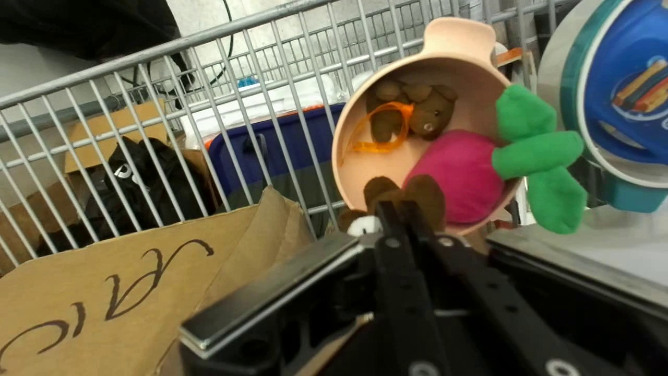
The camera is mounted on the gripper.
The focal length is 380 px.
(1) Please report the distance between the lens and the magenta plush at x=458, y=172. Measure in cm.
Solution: 23.2 centimeters or so.
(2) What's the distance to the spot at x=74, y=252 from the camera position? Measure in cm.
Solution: Approximately 31.6 centimeters.
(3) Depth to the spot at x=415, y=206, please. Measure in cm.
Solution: I'd say 16.5 centimeters.
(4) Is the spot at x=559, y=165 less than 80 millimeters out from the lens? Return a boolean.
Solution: false
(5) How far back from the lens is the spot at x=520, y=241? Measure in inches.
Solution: The depth is 5.0 inches.
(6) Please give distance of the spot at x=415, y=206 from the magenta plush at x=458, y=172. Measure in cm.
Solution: Roughly 8.1 centimeters.
